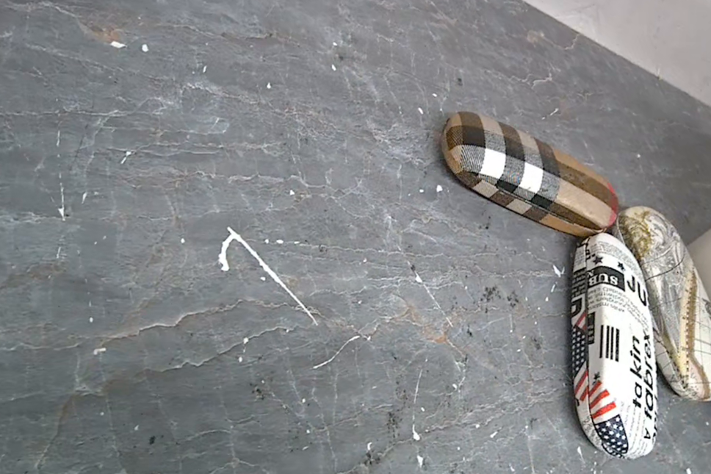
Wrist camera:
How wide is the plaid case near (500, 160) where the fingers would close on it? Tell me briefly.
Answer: Width-wise, the plaid case near (500, 160) comes in at 55 millimetres.
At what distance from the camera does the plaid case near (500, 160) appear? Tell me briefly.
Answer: The depth at the plaid case near (500, 160) is 349 millimetres.
